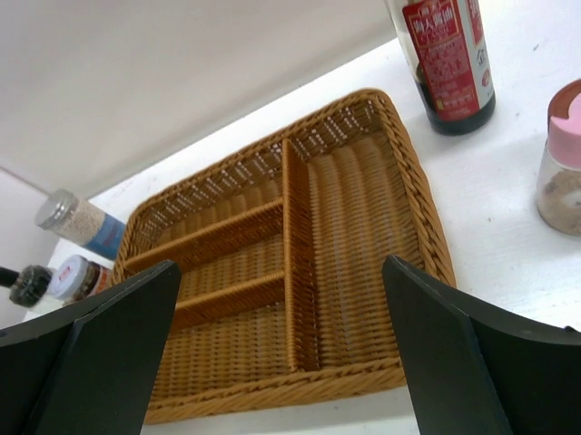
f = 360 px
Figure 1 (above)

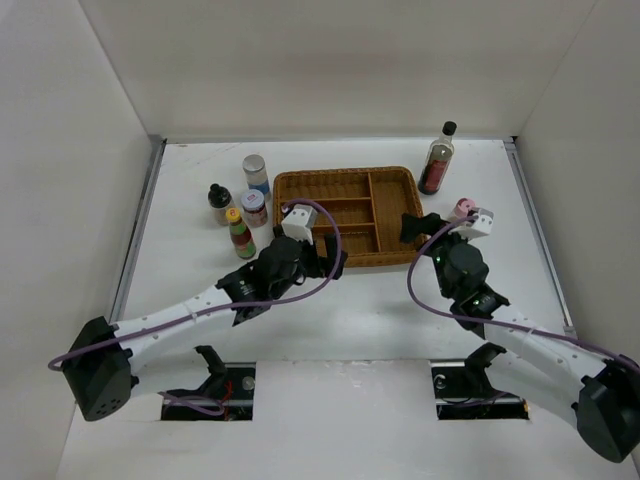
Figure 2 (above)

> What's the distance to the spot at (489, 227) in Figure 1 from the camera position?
approximately 0.299 metres
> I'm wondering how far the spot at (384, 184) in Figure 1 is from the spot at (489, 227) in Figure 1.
approximately 0.108 metres
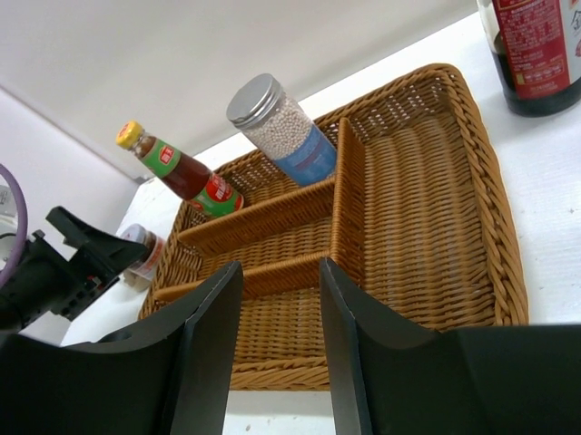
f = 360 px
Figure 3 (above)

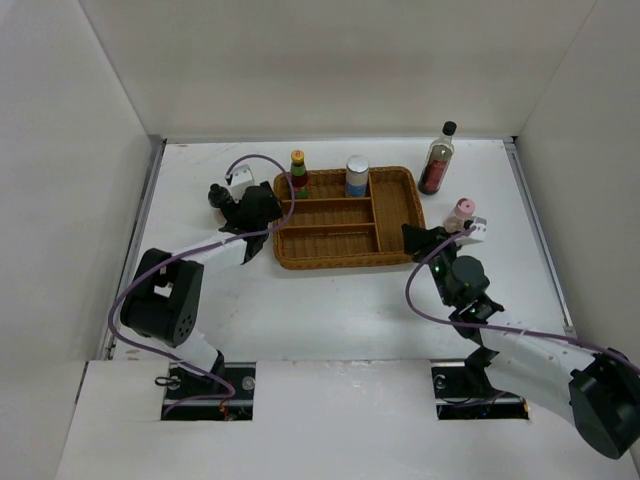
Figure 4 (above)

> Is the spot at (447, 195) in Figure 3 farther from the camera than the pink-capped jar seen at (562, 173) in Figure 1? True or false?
true
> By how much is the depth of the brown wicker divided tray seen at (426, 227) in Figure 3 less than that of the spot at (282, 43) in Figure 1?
0.231 metres
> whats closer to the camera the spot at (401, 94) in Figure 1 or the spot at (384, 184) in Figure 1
the spot at (384, 184) in Figure 1
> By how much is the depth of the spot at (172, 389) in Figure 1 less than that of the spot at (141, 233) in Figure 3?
0.111 metres
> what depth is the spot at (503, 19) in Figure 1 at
approximately 0.412 metres
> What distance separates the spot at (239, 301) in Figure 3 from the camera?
approximately 0.133 metres
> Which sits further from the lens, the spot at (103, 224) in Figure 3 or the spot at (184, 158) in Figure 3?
the spot at (103, 224) in Figure 3
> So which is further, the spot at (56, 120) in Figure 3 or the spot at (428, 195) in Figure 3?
the spot at (56, 120) in Figure 3
